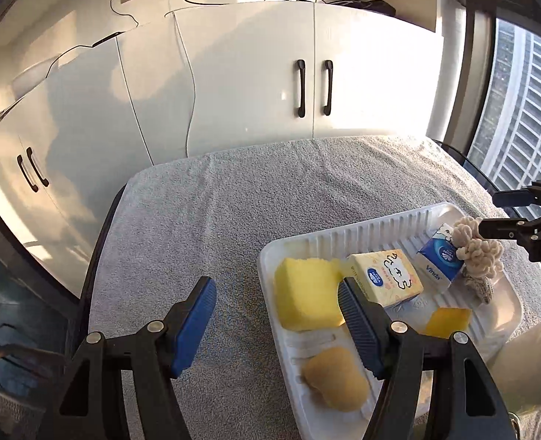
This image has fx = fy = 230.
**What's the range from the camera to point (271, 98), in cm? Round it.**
It's 43 centimetres away.

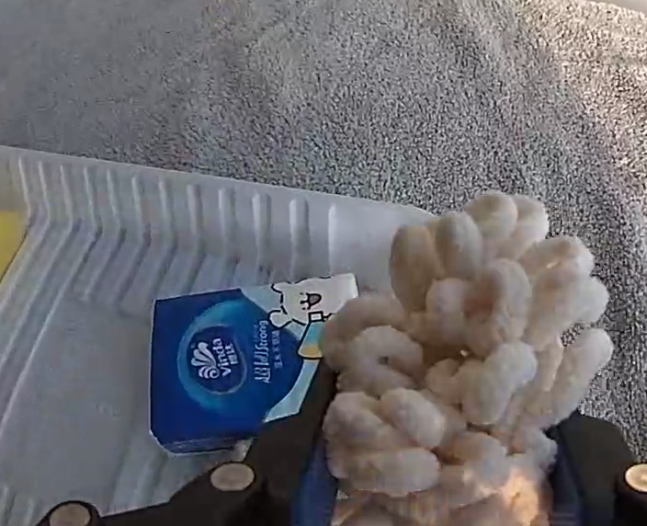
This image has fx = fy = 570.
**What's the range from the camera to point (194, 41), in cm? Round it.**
It's 34 centimetres away.

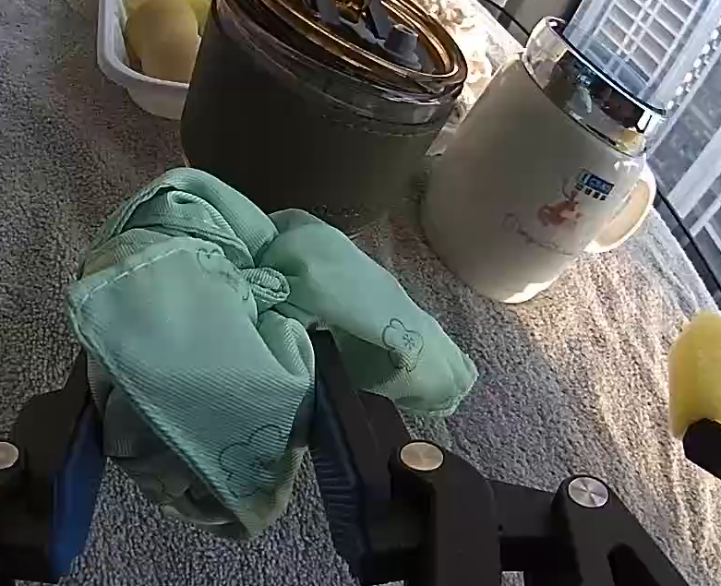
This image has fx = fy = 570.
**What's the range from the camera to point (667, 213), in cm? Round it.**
It's 51 centimetres away.

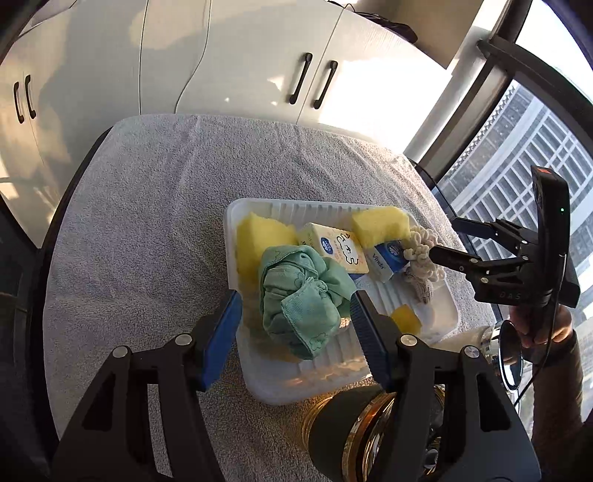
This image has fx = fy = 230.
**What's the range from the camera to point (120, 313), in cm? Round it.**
It's 16 centimetres away.

